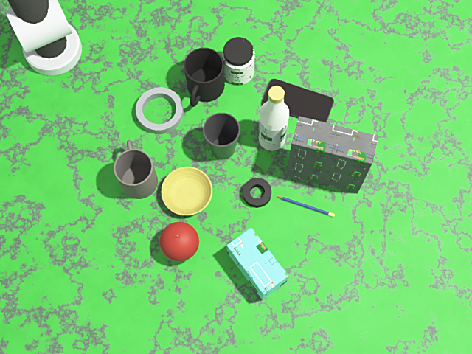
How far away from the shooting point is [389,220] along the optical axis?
1.528 m

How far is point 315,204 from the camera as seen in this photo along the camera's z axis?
1541 mm

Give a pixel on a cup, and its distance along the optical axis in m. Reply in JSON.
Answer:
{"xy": [221, 134], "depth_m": 1.577}

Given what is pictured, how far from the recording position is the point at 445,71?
1642 millimetres

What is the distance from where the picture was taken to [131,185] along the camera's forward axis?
4.792 feet

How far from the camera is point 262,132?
1509 mm

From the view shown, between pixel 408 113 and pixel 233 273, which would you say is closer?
pixel 233 273

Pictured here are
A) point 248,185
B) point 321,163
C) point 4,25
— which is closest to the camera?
point 321,163

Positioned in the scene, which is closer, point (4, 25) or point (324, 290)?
point (324, 290)

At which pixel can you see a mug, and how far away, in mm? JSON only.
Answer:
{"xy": [204, 71], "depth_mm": 1644}

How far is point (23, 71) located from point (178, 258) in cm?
59.1

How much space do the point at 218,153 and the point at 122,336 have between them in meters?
0.430

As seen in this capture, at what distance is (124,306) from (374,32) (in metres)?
0.848

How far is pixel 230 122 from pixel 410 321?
556 millimetres

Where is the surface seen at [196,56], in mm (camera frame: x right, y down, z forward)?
(-88, -268, 1583)

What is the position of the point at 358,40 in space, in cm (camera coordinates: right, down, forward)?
(28.6, -32.1, 167.1)

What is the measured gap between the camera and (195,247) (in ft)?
4.786

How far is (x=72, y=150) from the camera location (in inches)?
62.49

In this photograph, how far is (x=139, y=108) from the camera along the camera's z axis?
1.593 meters
